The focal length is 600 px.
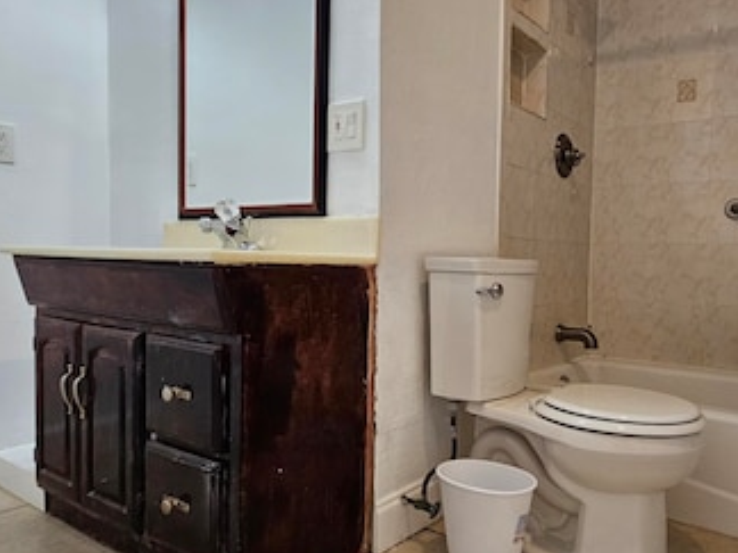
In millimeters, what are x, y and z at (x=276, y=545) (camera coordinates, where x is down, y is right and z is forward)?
(549, -176, 1251)

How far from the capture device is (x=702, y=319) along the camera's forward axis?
6.96 feet

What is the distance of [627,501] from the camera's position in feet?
4.09

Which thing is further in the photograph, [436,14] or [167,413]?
[436,14]

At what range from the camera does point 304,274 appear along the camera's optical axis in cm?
129

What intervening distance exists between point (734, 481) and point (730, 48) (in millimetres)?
1555

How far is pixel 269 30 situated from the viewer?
1.70 meters

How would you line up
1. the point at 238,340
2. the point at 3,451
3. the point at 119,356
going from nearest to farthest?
the point at 238,340
the point at 119,356
the point at 3,451

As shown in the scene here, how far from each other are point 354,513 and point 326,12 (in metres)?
1.22

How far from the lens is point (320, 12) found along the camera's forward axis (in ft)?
5.00

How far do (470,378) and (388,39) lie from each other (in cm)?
85

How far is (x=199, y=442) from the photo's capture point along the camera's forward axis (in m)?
1.25

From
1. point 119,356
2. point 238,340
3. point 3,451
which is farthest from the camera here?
point 3,451

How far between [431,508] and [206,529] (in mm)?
566

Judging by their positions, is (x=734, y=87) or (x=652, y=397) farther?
(x=734, y=87)

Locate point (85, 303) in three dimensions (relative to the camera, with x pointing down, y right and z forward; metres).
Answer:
(0.07, -0.64, 1.51)

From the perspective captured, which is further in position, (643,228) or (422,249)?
(643,228)

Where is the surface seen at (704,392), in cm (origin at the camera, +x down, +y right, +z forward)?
(42, 122, 199)

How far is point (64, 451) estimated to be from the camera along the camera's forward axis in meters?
1.62

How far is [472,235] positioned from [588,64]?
1130mm

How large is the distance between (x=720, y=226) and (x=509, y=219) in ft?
2.87

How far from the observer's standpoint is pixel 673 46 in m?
2.19

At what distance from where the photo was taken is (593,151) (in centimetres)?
241
